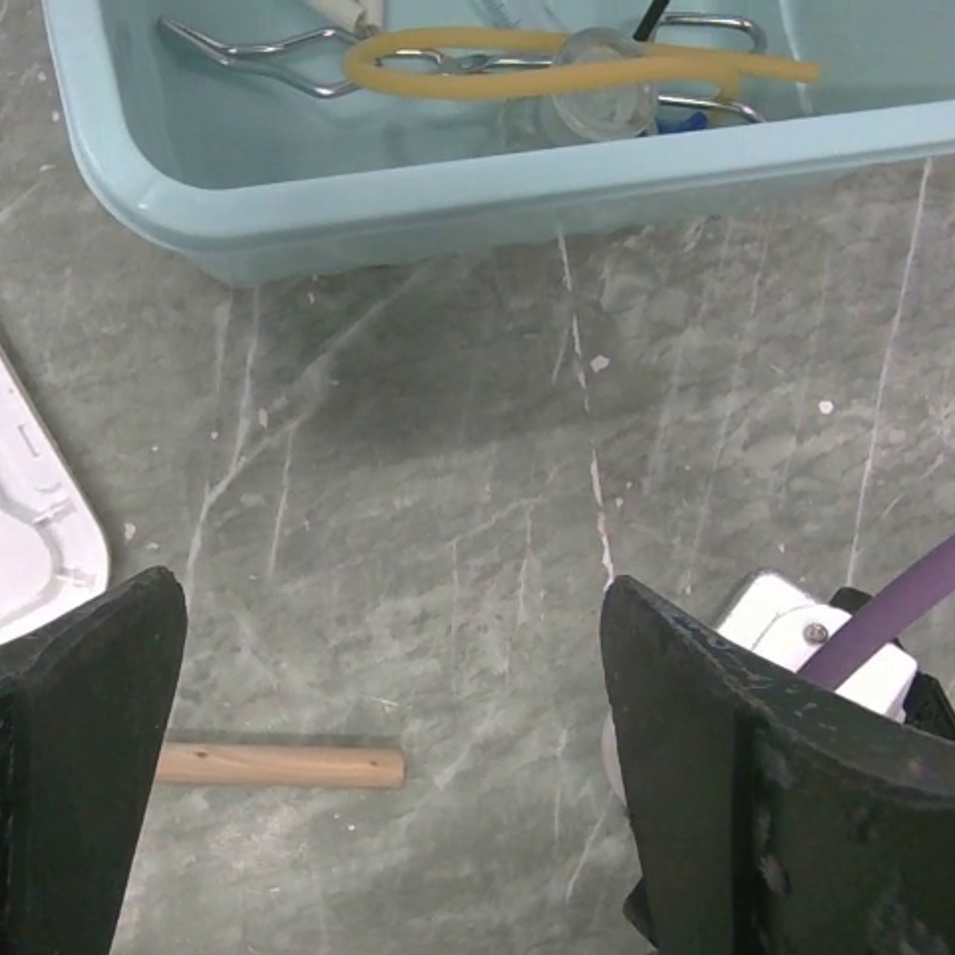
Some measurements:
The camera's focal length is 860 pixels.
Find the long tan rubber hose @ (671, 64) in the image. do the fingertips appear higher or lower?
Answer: lower
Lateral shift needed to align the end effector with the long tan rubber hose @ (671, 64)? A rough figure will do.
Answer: 3 inches right
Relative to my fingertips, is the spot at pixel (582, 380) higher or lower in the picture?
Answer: higher
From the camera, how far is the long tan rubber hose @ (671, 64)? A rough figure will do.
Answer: 11 inches
